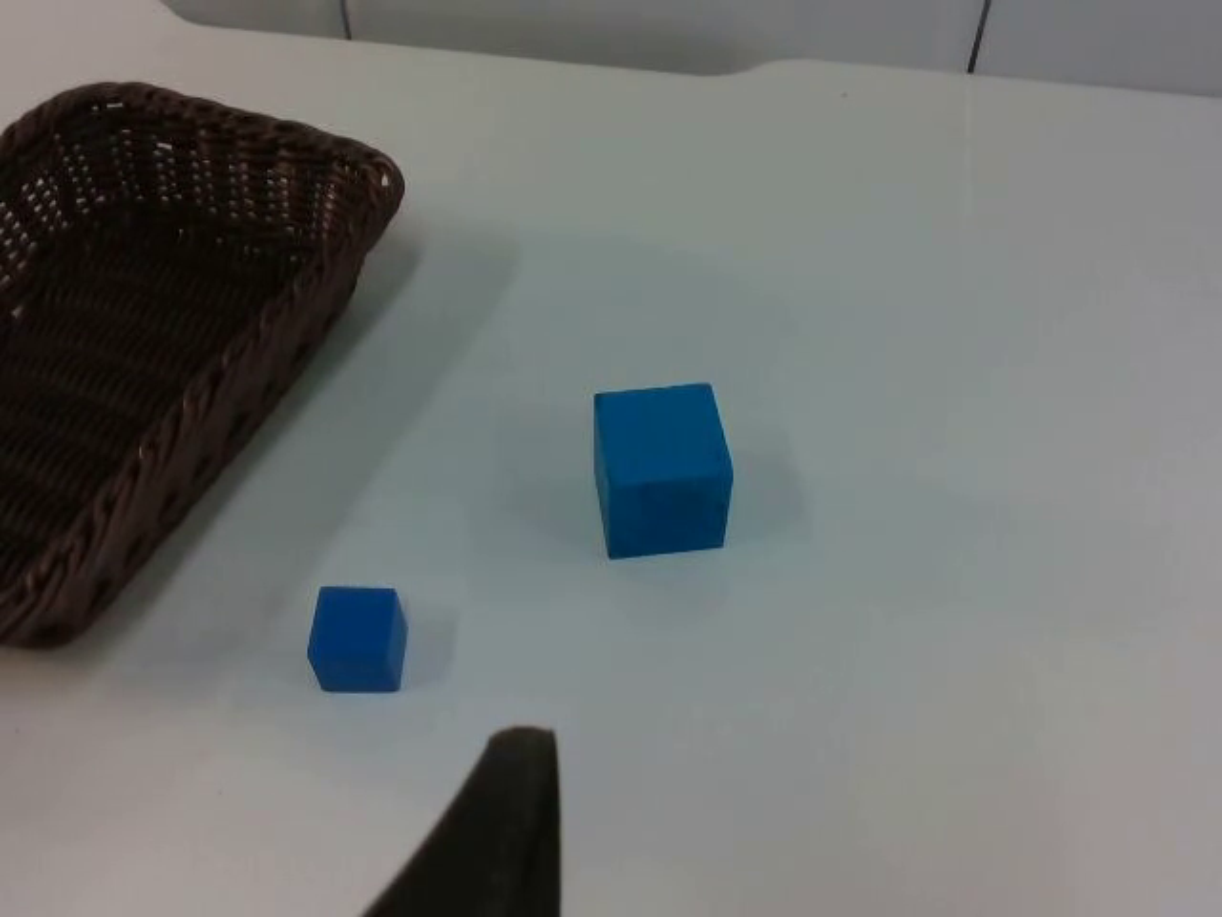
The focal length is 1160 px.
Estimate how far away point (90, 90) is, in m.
0.598
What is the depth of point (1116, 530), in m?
0.491
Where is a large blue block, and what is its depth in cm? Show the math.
Pixel: (663, 470)
Edges: (655, 389), (671, 552)
Span in pixels = √((671 - 655)² + (552 - 389)²) = 164 px
Real span ≈ 6.8 cm
Distance = focal length · real span / span in pixels = 1160 · 6.8 / 164 = 48.1 cm
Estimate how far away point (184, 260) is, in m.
0.600
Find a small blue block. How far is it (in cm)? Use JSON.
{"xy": [358, 639], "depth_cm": 42.4}
